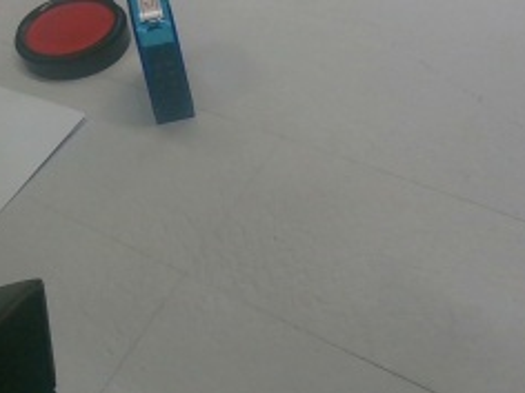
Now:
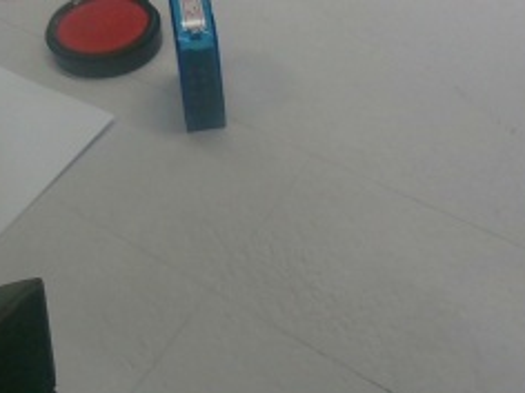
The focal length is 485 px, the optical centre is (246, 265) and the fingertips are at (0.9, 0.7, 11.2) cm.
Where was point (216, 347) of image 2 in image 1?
[192, 328]
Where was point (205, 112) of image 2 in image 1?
[172, 103]
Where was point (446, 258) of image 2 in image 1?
[417, 226]
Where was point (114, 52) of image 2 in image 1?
[81, 52]
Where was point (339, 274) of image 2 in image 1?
[311, 249]
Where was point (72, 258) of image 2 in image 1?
[48, 253]
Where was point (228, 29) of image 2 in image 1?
[188, 21]
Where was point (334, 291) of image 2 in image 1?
[307, 266]
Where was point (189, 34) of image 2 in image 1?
[146, 25]
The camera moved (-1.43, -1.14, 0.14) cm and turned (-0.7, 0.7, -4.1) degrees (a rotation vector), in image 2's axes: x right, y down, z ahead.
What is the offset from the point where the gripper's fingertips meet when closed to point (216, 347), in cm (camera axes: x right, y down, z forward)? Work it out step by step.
In image 1: (192, 328)
Lens distortion: small
Without the rotation = (192, 328) rotated by (0.7, -0.7, 4.1) degrees = (182, 318)
Shift in x = 182 - 216 = -34 px
Pixels from centre = 182 - 246 = -64 px
Depth = (focal length · move right - pixels from centre · move ahead) / shift = (485 · (-1.43) - (-64) · 0.14) / (-34) = (-693.55 - (-8.96)) / (-34) = -684.59 / (-34) = 20.1 cm
Right of the camera = (x - centre x) · depth / focal length = (216 - 246) · 20.1 / 485 = -1.2 cm
Down from the camera = (y - centre y) · depth / focal length = (347 - 265) · 20.1 / 485 = 3.4 cm
From the fingertips = (right, down, depth) - fingertips = (-1.2, 3.4, 20.1) - (0.9, 0.7, 11.2) = (-2.1, 2.7, 8.9) cm
Between the fingers? no
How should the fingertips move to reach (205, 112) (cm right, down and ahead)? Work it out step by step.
In image 1: (172, 103)
Lens distortion: small
Without the rotation = (172, 103) rotated by (0.7, -0.7, 4.1) degrees = (178, 91)
Shift in x = 178 - 205 = -27 px
Pixels from centre = 178 - 246 = -68 px
Depth = (focal length · move right - pixels from centre · move ahead) / shift = (485 · (-1.43) - (-68) · 0.14) / (-27) = (-693.55 - (-9.52)) / (-27) = -684.03 / (-27) = 25.3 cm
Right of the camera = (x - centre x) · depth / focal length = (205 - 246) · 25.3 / 485 = -2.1 cm
Down from the camera = (y - centre y) · depth / focal length = (112 - 265) · 25.3 / 485 = -8.0 cm
From the fingertips = (right, down, depth) - fingertips = (-2.1, -8.0, 25.3) - (0.9, 0.7, 11.2) = (-3.0, -8.7, 14.1) cm
Between the fingers? no
